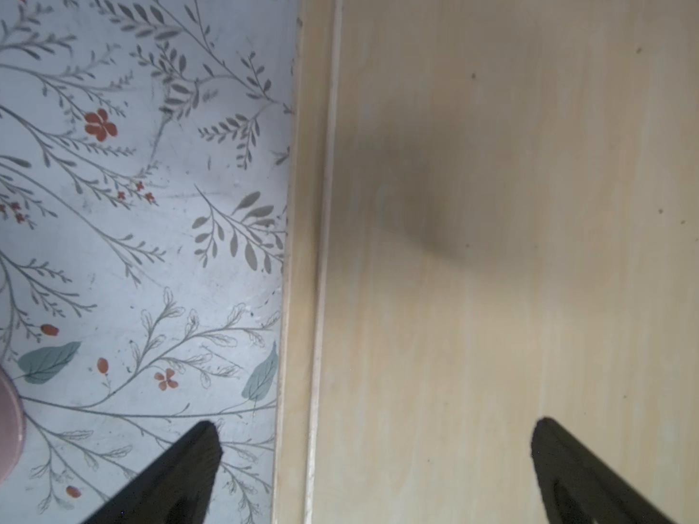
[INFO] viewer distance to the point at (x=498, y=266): 5.4 inches
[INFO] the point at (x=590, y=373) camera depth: 5.8 inches
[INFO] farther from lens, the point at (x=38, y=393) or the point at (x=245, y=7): the point at (x=38, y=393)
